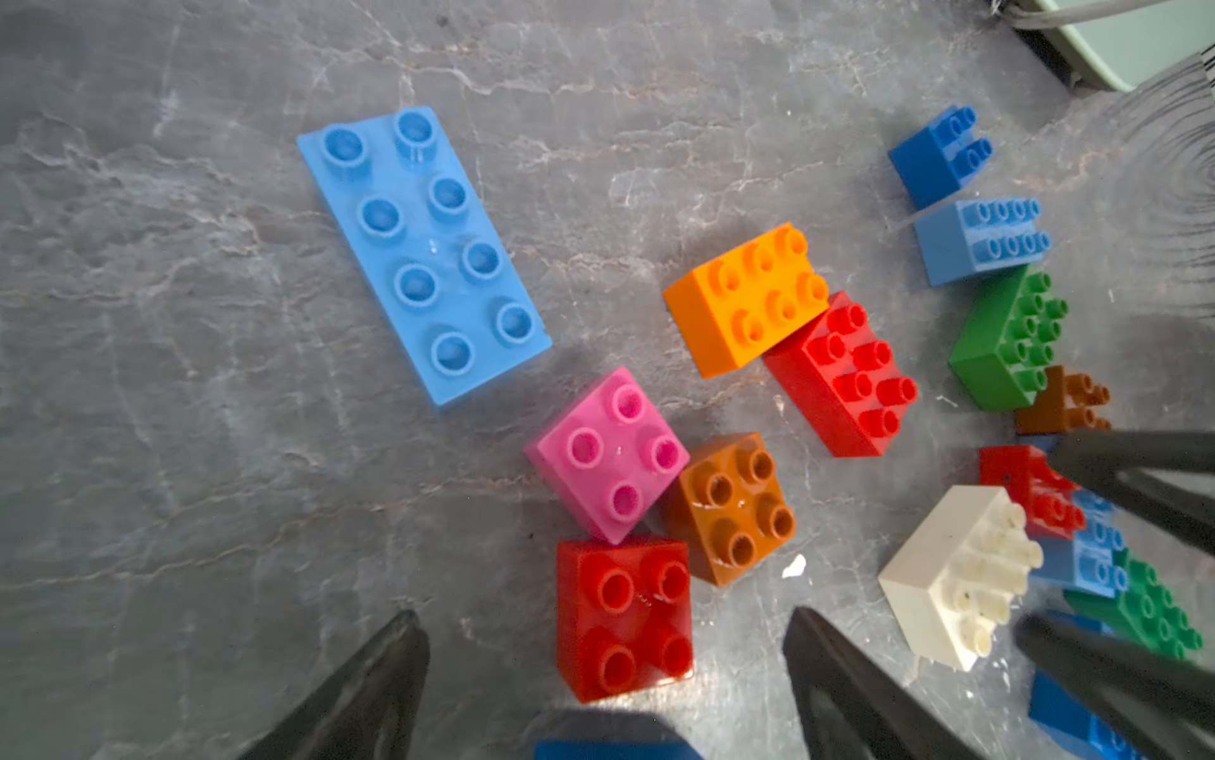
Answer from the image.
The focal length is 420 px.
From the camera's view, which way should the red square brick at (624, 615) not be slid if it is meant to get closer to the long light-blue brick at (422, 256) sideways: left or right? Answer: right
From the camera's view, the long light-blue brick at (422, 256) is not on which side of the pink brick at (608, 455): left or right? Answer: right
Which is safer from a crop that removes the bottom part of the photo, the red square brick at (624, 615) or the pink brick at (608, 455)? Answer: the pink brick
